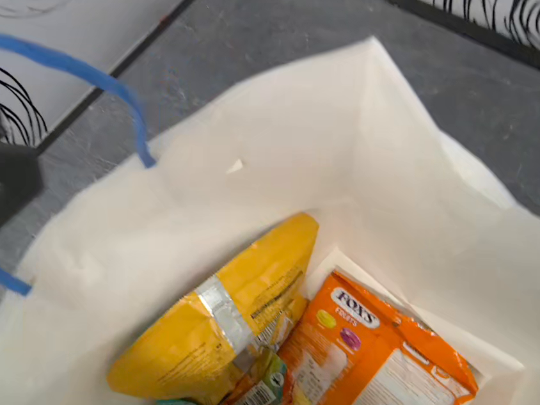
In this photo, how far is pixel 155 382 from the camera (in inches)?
9.98

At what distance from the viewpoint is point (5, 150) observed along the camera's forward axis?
12.0cm

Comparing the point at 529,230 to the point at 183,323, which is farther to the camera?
the point at 183,323

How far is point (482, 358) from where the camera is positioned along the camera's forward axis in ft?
1.132

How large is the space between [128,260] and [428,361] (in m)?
0.266

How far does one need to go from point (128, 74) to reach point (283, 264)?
15.23 inches

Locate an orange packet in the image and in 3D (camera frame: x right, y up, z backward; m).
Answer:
(393, 371), at (0.090, -0.125, -0.369)

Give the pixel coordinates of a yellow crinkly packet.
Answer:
[214, 310]

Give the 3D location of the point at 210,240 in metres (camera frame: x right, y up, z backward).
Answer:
(-0.038, -0.021, -0.253)

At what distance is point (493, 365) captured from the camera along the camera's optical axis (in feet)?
1.114

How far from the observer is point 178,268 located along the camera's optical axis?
0.249 metres

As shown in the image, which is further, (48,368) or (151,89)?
(151,89)

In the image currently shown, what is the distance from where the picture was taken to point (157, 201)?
19.4 cm

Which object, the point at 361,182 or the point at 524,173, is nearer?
the point at 361,182

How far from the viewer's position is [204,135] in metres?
0.181

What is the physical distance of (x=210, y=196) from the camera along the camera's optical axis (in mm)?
220

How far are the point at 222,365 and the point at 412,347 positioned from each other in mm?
175

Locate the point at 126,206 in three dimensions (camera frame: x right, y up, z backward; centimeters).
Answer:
(-6.5, -0.2, -18.3)

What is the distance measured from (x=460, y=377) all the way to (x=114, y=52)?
55.6 cm
